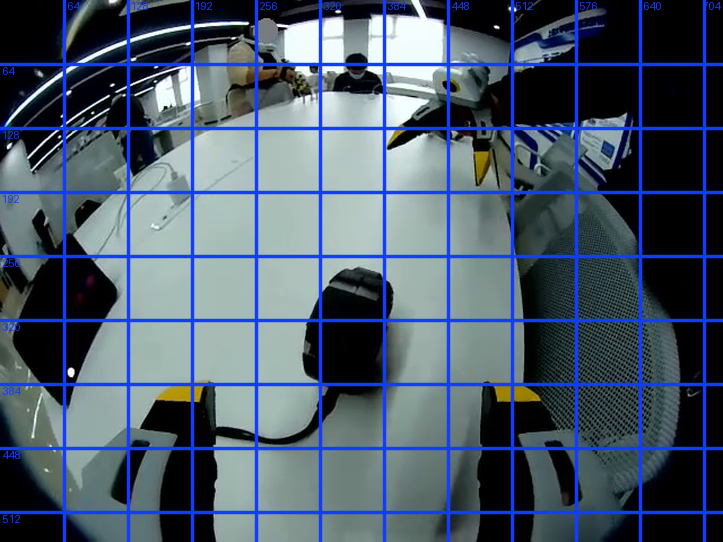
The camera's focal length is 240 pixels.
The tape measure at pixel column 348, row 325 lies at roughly 0.134 m from the camera.
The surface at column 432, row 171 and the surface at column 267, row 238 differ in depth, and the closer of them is the surface at column 267, row 238.
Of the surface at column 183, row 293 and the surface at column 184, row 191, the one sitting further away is the surface at column 184, row 191.
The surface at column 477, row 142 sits 0.255 m from the camera.
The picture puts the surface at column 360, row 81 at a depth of 1.407 m.
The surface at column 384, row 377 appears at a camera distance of 0.192 m.
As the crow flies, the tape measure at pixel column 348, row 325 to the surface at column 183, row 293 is 0.241 m.
